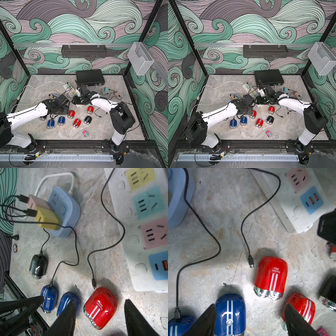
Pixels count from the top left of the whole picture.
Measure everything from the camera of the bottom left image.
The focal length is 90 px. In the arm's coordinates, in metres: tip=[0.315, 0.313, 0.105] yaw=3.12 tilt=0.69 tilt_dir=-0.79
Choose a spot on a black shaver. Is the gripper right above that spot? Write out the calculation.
Black shaver: pixel (38, 266)
Spot straight below the gripper: (125, 279)
Error right in the image ≈ -0.262 m
Error up in the image ≈ 0.004 m
Image right, in the arm's axes = (cos(yaw), sin(yaw)) = (cos(3.12), sin(3.12)) = (-1.000, 0.022)
Image up, in the arm's axes = (-sin(yaw), cos(yaw)) = (-0.022, -1.000)
Move = error right · image right + error up · image up = -0.262 · (-1.000, 0.022) + 0.004 · (-0.022, -1.000) = (0.262, -0.010) m
Target = tip + move = (0.315, 0.313) + (0.262, -0.010) = (0.577, 0.303) m
Distance to move = √(0.262² + (-0.010)²) = 0.262 m
Lined up (within 0.02 m)? 0.262 ≥ 0.02, so no
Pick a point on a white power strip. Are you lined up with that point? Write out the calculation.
White power strip: pixel (150, 233)
Spot straight below the gripper: (125, 279)
Error right in the image ≈ 0.042 m
Error up in the image ≈ 0.073 m
Image right, in the arm's axes = (cos(yaw), sin(yaw)) = (cos(3.12), sin(3.12)) = (-1.000, 0.022)
Image up, in the arm's axes = (-sin(yaw), cos(yaw)) = (-0.022, -1.000)
Move = error right · image right + error up · image up = 0.042 · (-1.000, 0.022) + 0.073 · (-0.022, -1.000) = (-0.044, -0.072) m
Target = tip + move = (0.315, 0.313) + (-0.044, -0.072) = (0.271, 0.241) m
Distance to move = √((-0.044)² + (-0.072)²) = 0.084 m
Lined up (within 0.02 m)? 0.084 ≥ 0.02, so no
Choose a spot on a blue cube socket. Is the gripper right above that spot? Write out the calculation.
Blue cube socket: pixel (66, 210)
Spot straight below the gripper: (125, 279)
Error right in the image ≈ -0.125 m
Error up in the image ≈ 0.136 m
Image right, in the arm's axes = (cos(yaw), sin(yaw)) = (cos(3.12), sin(3.12)) = (-1.000, 0.022)
Image up, in the arm's axes = (-sin(yaw), cos(yaw)) = (-0.022, -1.000)
Move = error right · image right + error up · image up = -0.125 · (-1.000, 0.022) + 0.136 · (-0.022, -1.000) = (0.122, -0.139) m
Target = tip + move = (0.315, 0.313) + (0.122, -0.139) = (0.437, 0.174) m
Distance to move = √(0.122² + (-0.139)²) = 0.185 m
Lined up (within 0.02 m)? 0.185 ≥ 0.02, so no
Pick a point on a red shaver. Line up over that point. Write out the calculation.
Red shaver: pixel (100, 307)
Spot straight below the gripper: (125, 279)
Error right in the image ≈ -0.039 m
Error up in the image ≈ -0.049 m
Image right, in the arm's axes = (cos(yaw), sin(yaw)) = (cos(3.12), sin(3.12)) = (-1.000, 0.022)
Image up, in the arm's axes = (-sin(yaw), cos(yaw)) = (-0.022, -1.000)
Move = error right · image right + error up · image up = -0.039 · (-1.000, 0.022) + (-0.049) · (-0.022, -1.000) = (0.040, 0.048) m
Target = tip + move = (0.315, 0.313) + (0.040, 0.048) = (0.355, 0.361) m
Distance to move = √(0.040² + 0.048²) = 0.062 m
Lined up to begin with (within 0.02 m)? 0.062 ≥ 0.02, so no
